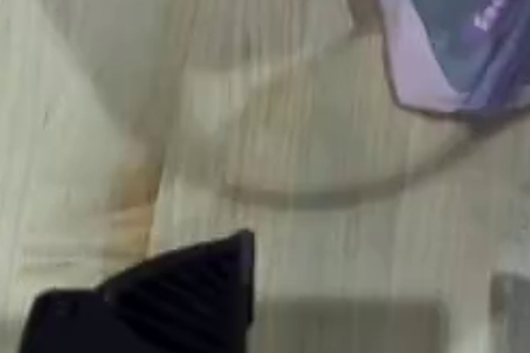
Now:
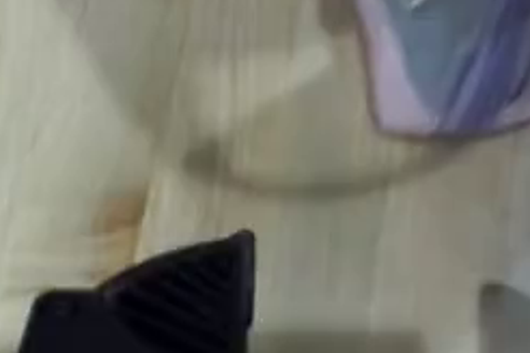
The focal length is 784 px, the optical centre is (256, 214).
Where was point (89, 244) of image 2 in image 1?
[104, 222]
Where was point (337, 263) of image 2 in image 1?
[354, 238]
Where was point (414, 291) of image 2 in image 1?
[432, 266]
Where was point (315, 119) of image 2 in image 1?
[331, 92]
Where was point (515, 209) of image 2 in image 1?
out of view
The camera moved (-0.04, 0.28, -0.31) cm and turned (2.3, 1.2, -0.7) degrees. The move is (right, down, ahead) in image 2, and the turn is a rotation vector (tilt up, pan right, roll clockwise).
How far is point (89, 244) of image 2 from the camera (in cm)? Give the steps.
Same point in image 1: (104, 222)
Lens distortion: small
Corrected for the turn = (104, 222) rotated by (-2.3, -1.2, 0.7) degrees = (86, 252)
Shift in y = 252 - 244 = 8 px, too small to triangulate
Estimated depth ≈ 29.9 cm
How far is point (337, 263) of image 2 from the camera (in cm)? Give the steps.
Same point in image 1: (354, 238)
Lens distortion: small
Corrected for the turn = (354, 238) rotated by (-2.3, -1.2, 0.7) degrees = (337, 271)
Shift in y = 271 - 263 = 8 px, too small to triangulate
Estimated depth ≈ 30.3 cm
